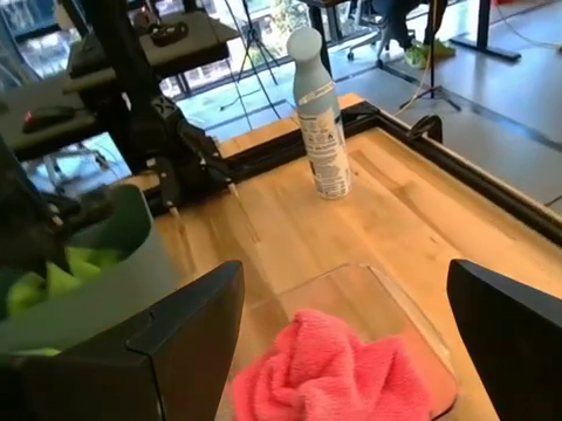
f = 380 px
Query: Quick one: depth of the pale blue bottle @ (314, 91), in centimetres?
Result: roughly 49.6 centimetres
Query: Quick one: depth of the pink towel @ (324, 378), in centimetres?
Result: roughly 28.1 centimetres
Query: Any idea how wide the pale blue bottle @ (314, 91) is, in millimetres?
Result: roughly 58 millimetres
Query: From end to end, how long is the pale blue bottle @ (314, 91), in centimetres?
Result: roughly 24.7 centimetres
